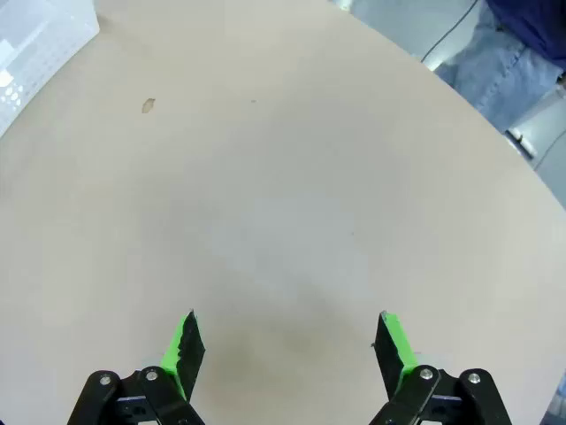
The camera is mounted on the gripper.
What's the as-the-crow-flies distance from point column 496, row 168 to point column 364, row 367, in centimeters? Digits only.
26

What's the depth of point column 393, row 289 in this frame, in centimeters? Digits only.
26

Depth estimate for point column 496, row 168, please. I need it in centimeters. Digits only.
31

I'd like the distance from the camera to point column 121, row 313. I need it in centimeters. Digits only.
23

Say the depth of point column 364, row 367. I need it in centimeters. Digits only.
25

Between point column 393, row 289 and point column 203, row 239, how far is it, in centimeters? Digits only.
17

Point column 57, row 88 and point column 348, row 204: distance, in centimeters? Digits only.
32

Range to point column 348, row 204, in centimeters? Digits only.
27

